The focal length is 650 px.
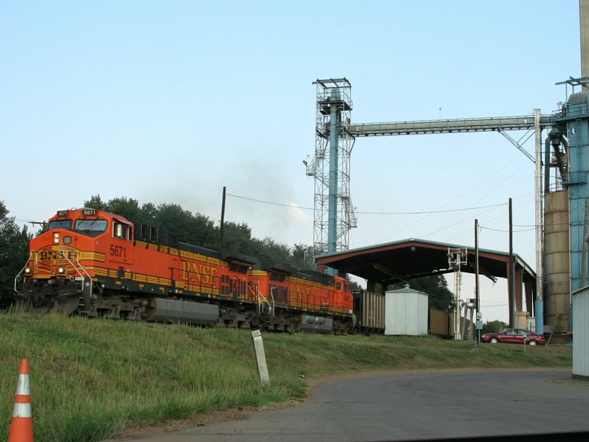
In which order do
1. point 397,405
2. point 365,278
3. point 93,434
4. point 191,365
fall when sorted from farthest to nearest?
point 365,278, point 191,365, point 397,405, point 93,434

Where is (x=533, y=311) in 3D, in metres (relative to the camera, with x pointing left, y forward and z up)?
(-21.14, 57.75, -8.05)

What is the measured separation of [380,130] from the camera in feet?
206

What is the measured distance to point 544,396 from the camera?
14.6 m

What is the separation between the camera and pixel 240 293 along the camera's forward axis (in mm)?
32915

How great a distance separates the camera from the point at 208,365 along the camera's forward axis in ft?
50.8

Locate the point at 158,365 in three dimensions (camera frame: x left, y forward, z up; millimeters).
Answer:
(3045, 14723, -3239)

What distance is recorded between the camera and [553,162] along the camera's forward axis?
57.1 metres

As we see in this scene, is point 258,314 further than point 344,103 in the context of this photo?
No

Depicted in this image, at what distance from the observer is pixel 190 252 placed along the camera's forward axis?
29175 millimetres

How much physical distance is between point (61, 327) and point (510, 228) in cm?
4482

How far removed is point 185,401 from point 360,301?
39.0 metres

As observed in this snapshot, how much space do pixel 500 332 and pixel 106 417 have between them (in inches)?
1818

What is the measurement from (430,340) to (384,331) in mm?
9342

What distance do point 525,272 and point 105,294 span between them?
42058 mm

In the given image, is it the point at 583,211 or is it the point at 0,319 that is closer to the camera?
the point at 0,319

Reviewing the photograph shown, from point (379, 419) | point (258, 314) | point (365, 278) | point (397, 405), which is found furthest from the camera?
point (365, 278)

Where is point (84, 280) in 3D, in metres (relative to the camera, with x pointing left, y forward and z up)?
(7.11, 22.27, -2.02)

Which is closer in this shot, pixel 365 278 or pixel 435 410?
pixel 435 410

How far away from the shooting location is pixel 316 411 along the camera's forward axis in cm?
1186

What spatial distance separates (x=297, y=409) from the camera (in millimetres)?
12157

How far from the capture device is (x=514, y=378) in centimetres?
2241

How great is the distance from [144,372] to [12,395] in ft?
12.6
